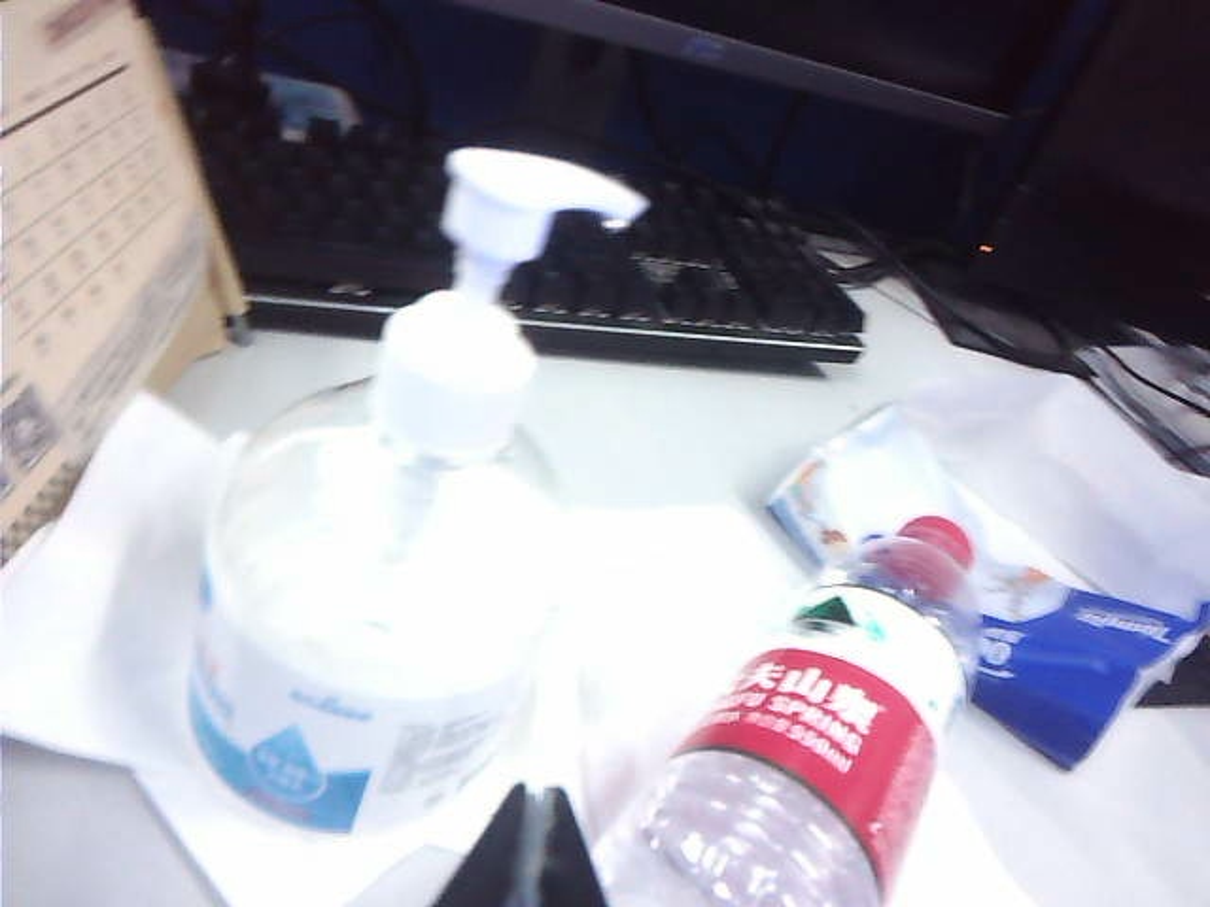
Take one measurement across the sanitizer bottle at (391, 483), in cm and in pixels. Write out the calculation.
Physical span: about 6.9 cm
Opposite edges: (245, 449), (548, 521)
Apparent span = sqrt((548 - 245)^2 + (521 - 449)^2) = 311 px
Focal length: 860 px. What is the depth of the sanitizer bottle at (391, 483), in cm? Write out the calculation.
Distance from the camera = focal length * physical span / apparent span = 860 * 6.9 / 311 = 19.1 cm
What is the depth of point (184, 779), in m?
0.213
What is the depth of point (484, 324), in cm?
16.7
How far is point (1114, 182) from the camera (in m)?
0.634
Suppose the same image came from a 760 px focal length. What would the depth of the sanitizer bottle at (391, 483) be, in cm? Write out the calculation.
Distance from the camera = focal length * physical span / apparent span = 760 * 6.9 / 311 = 16.9 cm
